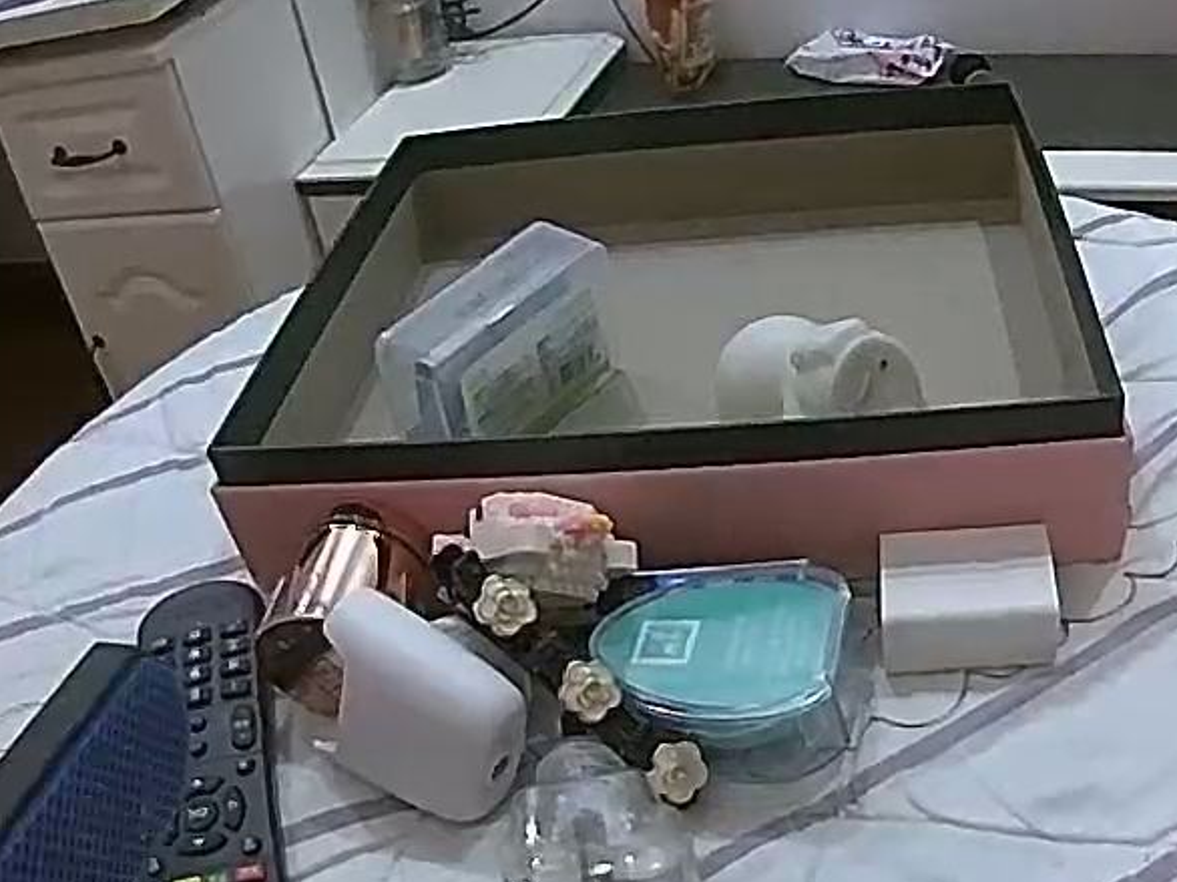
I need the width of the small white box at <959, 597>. about 4.9 cm
